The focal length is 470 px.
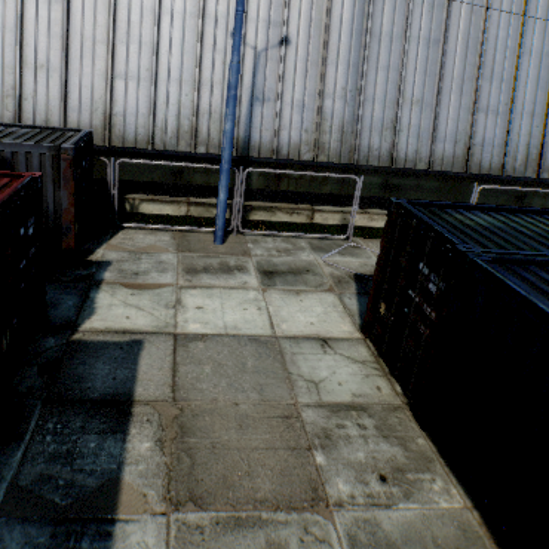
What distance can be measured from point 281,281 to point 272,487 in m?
6.25

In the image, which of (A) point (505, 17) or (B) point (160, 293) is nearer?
(B) point (160, 293)

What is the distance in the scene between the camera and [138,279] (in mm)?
11330

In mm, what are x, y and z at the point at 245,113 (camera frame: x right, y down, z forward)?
(-1042, -5602, 15892)

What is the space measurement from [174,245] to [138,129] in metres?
4.76

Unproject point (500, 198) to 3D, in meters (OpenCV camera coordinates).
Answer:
(8.52, -3.01, 18.73)

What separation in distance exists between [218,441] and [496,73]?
16657 millimetres

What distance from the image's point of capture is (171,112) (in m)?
15.4

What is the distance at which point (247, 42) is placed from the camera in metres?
15.4

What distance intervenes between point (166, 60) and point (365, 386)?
1213 centimetres

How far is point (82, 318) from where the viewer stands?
952 cm

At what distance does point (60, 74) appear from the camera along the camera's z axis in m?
14.4

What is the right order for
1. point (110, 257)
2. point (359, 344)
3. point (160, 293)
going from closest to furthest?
point (359, 344), point (160, 293), point (110, 257)

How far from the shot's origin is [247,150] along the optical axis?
1620cm

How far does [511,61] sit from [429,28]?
3359 millimetres

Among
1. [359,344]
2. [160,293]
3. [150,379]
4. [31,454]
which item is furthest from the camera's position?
[160,293]

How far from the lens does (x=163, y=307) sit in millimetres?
10340

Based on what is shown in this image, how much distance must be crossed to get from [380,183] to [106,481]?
46.4 feet

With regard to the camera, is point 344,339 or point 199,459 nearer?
point 199,459

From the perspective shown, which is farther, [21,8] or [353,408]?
[21,8]

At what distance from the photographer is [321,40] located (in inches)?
624

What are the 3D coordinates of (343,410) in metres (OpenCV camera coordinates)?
(1.09, 2.19, 8.27)

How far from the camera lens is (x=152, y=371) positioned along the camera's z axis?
27.5 ft
